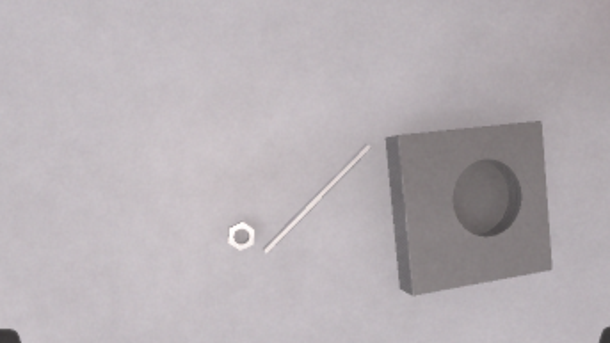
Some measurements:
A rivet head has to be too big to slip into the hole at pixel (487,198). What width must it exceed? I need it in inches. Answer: About 1.3 inches.
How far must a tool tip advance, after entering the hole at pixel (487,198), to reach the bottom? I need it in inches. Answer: About 0.3 inches.
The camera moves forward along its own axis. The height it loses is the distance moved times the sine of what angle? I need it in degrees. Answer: About 76 deg.
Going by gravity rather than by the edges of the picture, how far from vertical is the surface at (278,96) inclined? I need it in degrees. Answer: About 90 deg.
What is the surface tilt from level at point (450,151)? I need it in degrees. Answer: About 0 deg.
